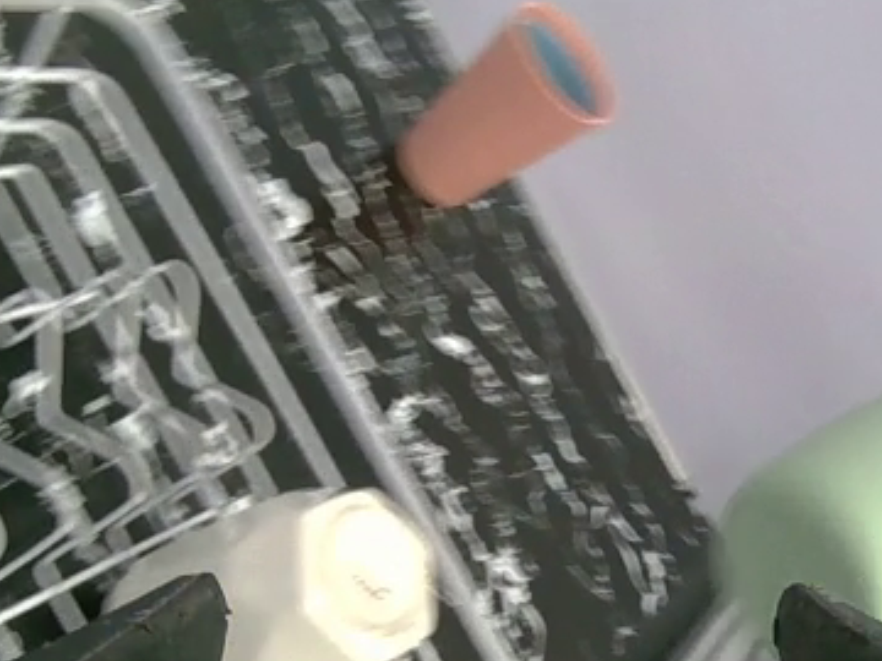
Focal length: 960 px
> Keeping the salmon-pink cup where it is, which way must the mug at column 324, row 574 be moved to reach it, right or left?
right
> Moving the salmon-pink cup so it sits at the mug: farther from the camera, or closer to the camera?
closer
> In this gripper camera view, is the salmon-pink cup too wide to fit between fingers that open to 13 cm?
No
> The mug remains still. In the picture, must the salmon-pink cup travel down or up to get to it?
down
